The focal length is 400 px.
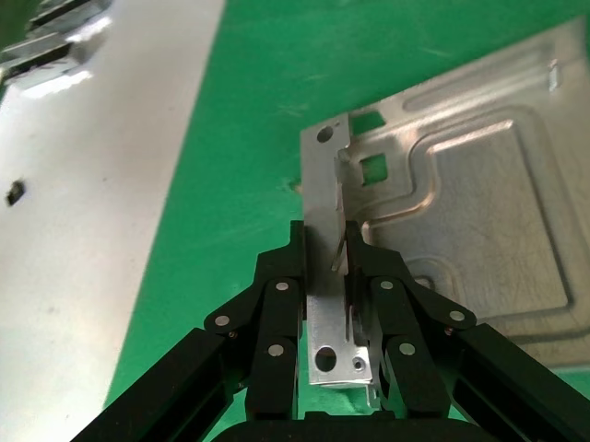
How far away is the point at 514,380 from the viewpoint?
86 mm

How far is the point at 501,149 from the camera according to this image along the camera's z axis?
0.18 m

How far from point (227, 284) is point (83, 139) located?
28.8cm

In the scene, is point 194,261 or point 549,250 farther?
point 194,261

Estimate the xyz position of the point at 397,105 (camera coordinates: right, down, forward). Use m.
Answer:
(0.052, -0.059, 0.203)

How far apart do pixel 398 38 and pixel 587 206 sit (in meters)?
0.13

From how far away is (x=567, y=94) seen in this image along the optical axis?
0.17 m

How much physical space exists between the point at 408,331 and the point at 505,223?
0.304 ft

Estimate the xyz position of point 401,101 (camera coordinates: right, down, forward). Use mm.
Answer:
(54, -61, 203)

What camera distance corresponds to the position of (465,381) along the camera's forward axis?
3.97 inches

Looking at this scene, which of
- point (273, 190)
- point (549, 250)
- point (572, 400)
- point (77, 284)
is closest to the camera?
point (572, 400)

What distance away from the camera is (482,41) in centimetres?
20.1

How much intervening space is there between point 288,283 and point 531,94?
0.15m

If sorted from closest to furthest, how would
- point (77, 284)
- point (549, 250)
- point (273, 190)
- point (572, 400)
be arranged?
point (572, 400)
point (549, 250)
point (273, 190)
point (77, 284)

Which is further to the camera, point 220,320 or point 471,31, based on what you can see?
point 471,31

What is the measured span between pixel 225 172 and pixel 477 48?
15.4 cm

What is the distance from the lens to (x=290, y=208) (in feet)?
0.72

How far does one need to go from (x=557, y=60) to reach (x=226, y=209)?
182 millimetres

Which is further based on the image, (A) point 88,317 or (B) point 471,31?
(A) point 88,317

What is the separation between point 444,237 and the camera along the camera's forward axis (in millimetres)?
175

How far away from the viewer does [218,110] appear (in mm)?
269

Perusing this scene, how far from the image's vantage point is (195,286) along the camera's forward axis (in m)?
0.23

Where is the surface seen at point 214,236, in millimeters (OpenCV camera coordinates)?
(-48, 9, 238)
